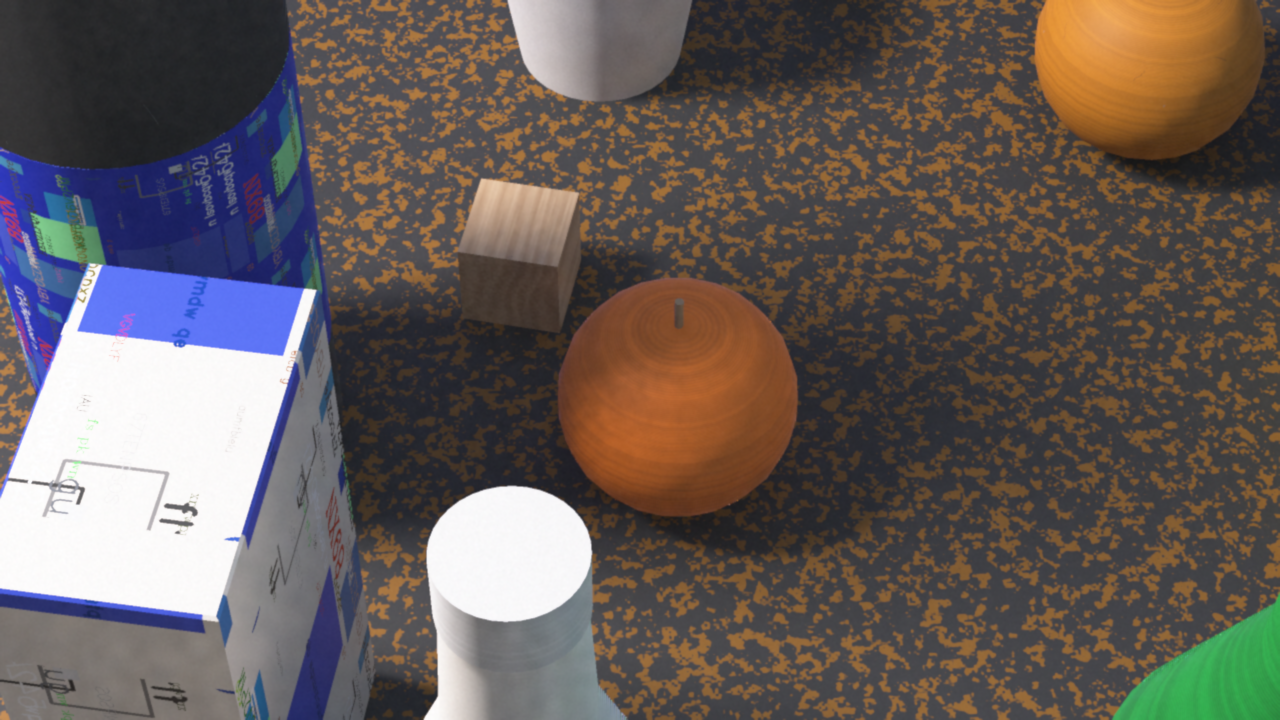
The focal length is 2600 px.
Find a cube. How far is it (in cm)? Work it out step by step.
Position in the image: (520, 255)
Edge pixels: (508, 324), (529, 186)
Size in pixels = √((529 - 508)² + (324 - 186)²) = 140 px
Physical size ≈ 4.3 cm
Depth = focal length · physical size / size in pixels = 2600 · 4.3 / 140 = 79.9 cm
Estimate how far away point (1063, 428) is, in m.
0.79
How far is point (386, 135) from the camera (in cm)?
86.4
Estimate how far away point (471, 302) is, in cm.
80.6
